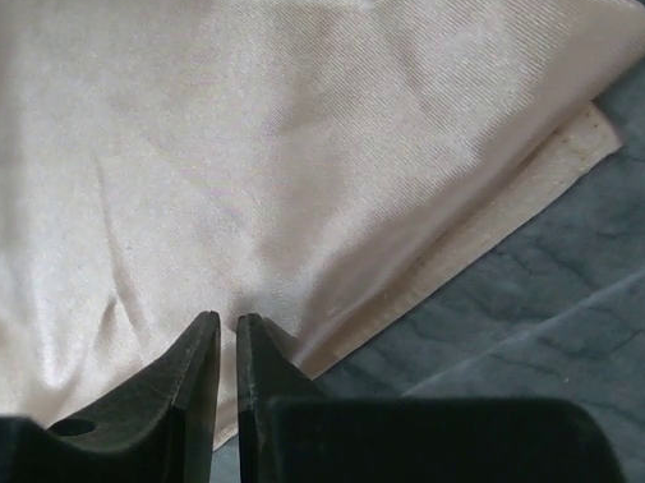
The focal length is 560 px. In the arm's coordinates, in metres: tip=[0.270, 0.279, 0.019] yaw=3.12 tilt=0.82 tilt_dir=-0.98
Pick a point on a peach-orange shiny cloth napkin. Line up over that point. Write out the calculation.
Peach-orange shiny cloth napkin: at (119, 139)
Spot straight below the gripper: (242, 318)
Offset right in the picture ~ -0.041 m
Offset up in the picture ~ 0.048 m
Picture right, in the arm's axes = (cos(yaw), sin(yaw)) = (cos(3.12), sin(3.12)) = (-1.000, 0.022)
Picture up, in the arm's axes = (-sin(yaw), cos(yaw)) = (-0.022, -1.000)
Move = offset right * picture right + offset up * picture up = -0.041 * (-1.000, 0.022) + 0.048 * (-0.022, -1.000) = (0.040, -0.049) m
New position = tip + move = (0.270, 0.279) + (0.040, -0.049) = (0.310, 0.230) m
Distance to move = sqrt(0.040**2 + (-0.049)**2) = 0.063 m
Already lined up (within 0.02 m)? 0.063 >= 0.02, so no
